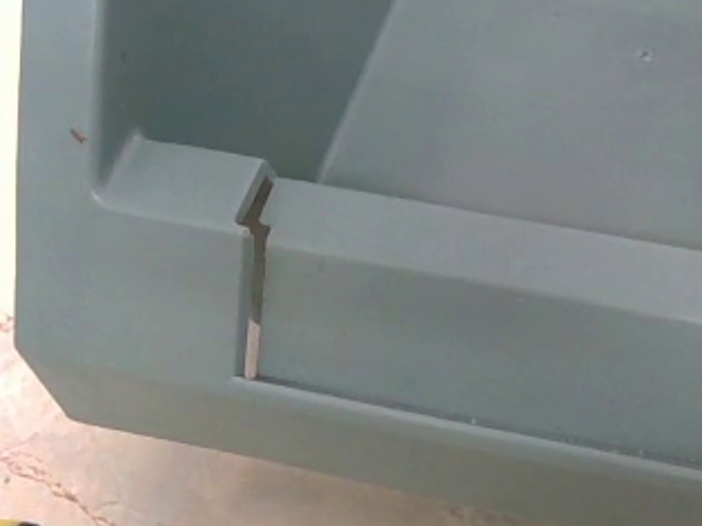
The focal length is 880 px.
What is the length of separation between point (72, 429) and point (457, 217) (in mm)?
90

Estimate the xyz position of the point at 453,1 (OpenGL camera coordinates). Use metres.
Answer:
(0.026, 0.067, -0.222)

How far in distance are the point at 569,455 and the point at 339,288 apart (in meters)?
0.03

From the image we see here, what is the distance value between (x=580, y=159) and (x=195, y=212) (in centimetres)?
10.5

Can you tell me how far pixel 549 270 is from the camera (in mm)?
102

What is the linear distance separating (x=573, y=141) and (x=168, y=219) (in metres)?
0.11

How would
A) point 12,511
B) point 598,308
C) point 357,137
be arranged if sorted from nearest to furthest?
point 598,308
point 12,511
point 357,137

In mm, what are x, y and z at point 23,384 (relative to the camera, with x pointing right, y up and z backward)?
(-59, -22, -170)

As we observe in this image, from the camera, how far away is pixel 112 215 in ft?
0.36

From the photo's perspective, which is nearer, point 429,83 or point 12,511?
point 12,511

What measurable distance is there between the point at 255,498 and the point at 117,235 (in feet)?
0.20

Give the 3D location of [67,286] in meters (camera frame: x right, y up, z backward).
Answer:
(-0.035, -0.003, -0.114)

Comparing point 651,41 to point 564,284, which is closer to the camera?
point 564,284

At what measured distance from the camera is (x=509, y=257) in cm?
10.4

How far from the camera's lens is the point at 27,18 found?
0.11 metres

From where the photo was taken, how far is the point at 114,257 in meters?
0.11

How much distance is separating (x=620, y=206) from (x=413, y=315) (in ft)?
0.29

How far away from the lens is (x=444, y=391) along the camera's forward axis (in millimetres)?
107

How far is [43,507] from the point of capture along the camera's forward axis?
0.16 meters

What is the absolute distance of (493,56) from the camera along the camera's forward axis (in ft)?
0.68

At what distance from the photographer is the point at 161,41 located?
0.389ft

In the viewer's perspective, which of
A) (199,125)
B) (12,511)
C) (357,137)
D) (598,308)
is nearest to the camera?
(598,308)

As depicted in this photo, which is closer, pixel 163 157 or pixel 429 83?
pixel 163 157
